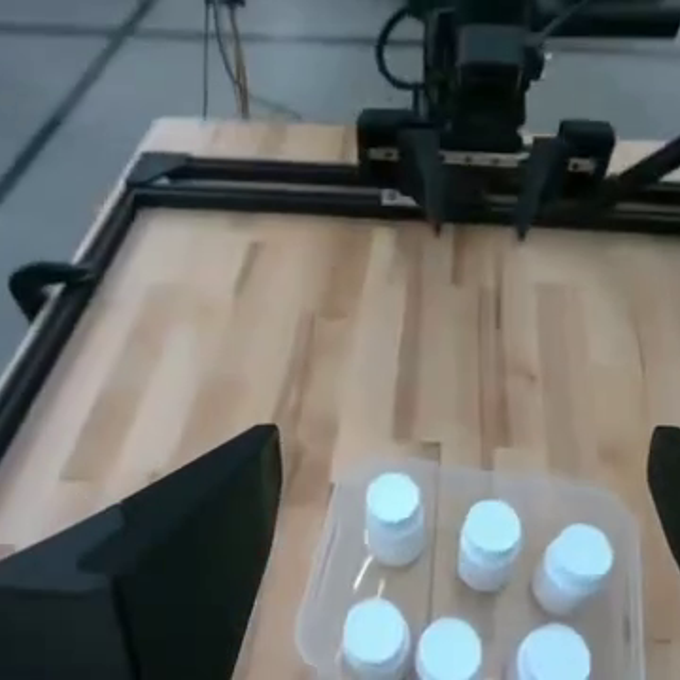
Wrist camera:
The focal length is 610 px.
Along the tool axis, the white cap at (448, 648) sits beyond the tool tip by 199 mm.
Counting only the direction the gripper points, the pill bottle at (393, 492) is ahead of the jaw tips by 286 mm.
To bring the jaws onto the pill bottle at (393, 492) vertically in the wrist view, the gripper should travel 197 mm down.
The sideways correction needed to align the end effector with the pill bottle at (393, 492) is 25 mm left.
